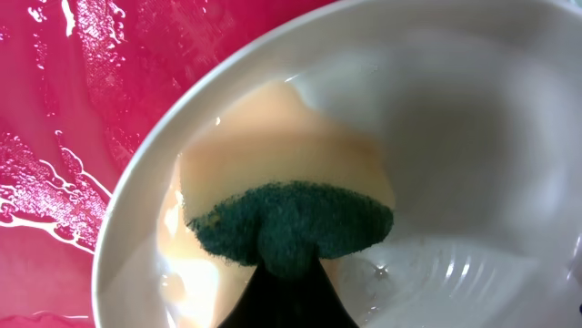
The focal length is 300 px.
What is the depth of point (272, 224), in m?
0.079
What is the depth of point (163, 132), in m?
0.086
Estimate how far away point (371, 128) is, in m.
0.091
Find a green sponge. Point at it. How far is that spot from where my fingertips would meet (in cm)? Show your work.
Where the fingertips would meet: at (288, 269), depth ≈ 9.5 cm
Green sponge: at (296, 220), depth ≈ 7.9 cm
Ahead = object depth - fingertip depth = 7.9 - 9.5 = -1.6 cm
Right of the fingertips ≈ 0.2 cm
Down from the fingertips ≈ -1.9 cm
Distance = √(ahead² + right² + down²) = √((-1.6)² + 0.2² + (-1.9)²) = 2.5 cm
